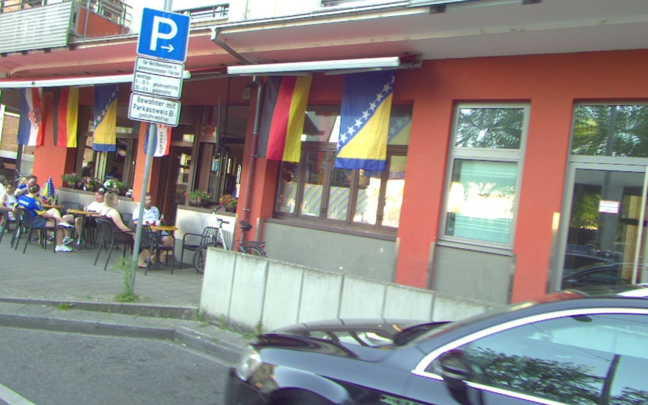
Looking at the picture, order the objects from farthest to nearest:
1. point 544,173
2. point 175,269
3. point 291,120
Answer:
point 175,269 → point 291,120 → point 544,173

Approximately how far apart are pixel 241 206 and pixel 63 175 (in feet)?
20.2

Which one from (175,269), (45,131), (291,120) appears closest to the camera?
(291,120)

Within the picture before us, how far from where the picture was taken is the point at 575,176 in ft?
19.5

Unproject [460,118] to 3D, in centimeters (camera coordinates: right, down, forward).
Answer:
(204, -120, 685)

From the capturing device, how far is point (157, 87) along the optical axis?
19.7 feet

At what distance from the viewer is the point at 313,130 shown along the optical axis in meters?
14.2

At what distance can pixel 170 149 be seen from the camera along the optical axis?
10.5 meters

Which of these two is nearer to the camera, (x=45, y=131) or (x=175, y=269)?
(x=175, y=269)

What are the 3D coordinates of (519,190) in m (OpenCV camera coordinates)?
(2.72, -0.15, 6.30)

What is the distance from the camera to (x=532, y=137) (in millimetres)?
6136

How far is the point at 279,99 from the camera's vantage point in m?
8.12

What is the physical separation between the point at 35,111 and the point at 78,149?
1.63 m

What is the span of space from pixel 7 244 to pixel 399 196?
7.95 metres

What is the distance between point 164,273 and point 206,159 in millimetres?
2696

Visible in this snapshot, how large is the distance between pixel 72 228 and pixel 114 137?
2416 millimetres

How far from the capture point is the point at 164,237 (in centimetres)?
898

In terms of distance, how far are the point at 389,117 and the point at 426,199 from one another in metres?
1.33

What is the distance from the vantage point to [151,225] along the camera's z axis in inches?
337

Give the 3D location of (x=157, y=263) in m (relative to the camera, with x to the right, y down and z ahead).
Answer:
(-3.09, 1.10, 8.77)

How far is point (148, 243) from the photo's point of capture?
796 cm

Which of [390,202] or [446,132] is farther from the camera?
[390,202]

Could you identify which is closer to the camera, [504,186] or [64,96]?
[504,186]
